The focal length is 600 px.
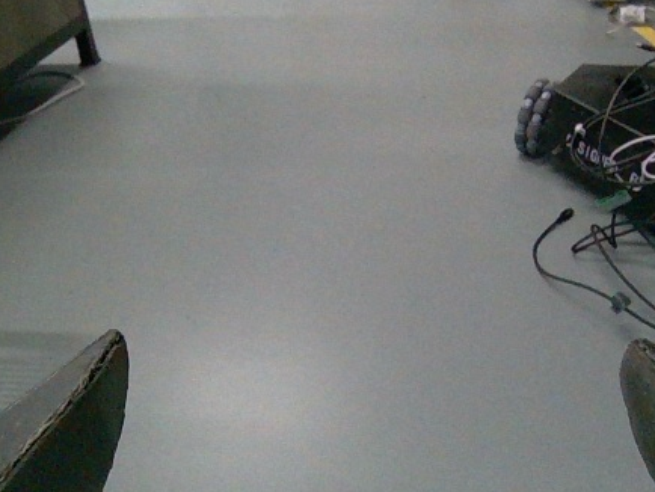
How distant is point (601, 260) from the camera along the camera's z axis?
947mm

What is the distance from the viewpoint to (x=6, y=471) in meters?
0.068

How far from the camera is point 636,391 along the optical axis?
9.7 centimetres

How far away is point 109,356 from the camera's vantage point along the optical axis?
0.091m

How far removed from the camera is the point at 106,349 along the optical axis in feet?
0.300

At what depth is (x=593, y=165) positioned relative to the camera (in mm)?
1014

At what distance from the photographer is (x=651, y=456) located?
0.304ft

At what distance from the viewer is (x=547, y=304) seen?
34.17 inches

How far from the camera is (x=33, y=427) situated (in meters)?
0.075
